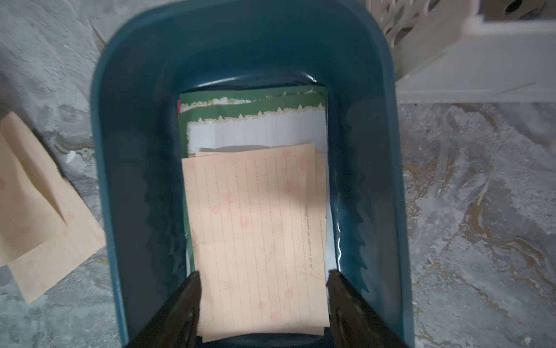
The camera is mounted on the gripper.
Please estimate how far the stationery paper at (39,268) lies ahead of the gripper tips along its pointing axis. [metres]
0.067 metres
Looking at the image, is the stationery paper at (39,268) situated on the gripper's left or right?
left
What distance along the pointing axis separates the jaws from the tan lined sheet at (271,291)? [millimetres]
42 millimetres
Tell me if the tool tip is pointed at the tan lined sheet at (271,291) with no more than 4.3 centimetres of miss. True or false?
false
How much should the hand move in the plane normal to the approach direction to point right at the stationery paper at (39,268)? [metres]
left by 0.227 metres and down by 0.079 metres
